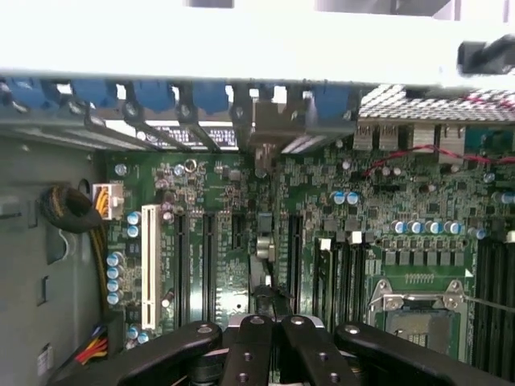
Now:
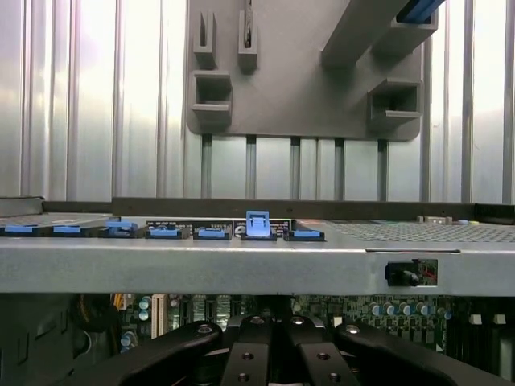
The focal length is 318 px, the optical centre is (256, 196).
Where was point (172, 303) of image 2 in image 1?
[165, 216]
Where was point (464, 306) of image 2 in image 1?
[499, 225]
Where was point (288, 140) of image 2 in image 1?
hidden
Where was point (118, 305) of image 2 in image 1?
[102, 211]
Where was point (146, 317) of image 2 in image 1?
[135, 233]
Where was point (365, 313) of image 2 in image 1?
[386, 233]
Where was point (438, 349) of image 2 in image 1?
[467, 274]
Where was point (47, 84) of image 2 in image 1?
out of view
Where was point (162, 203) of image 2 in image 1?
hidden
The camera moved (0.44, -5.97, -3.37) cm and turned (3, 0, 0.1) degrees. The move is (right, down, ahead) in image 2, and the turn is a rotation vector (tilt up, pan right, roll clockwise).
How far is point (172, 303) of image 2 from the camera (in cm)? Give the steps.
Match in image 1: (165, 216)
Lens distortion: small
Without the rotation = (165, 216) rotated by (-3, 0, -0.1) degrees = (165, 233)
Shift in y = 233 - 303 = -70 px
Pixels from centre = 233 - 196 = 37 px
Depth = (focal length · move down - pixels from centre · move ahead) / shift = (318 · (-5.97) - 37 · (-3.37)) / (-70) = (-1898.46 - (-124.69)) / (-70) = -1773.77 / (-70) = 25.3 cm
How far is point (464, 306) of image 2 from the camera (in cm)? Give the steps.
Match in image 1: (499, 225)
Lens distortion: small
Without the rotation = (499, 225) rotated by (-3, 0, -0.1) degrees = (501, 241)
Shift in y = 241 - 306 = -65 px
Pixels from centre = 241 - 196 = 45 px
Depth = (focal length · move down - pixels from centre · move ahead) / shift = (318 · (-5.97) - 45 · (-3.37)) / (-65) = (-1898.46 - (-151.65)) / (-65) = -1746.81 / (-65) = 26.9 cm
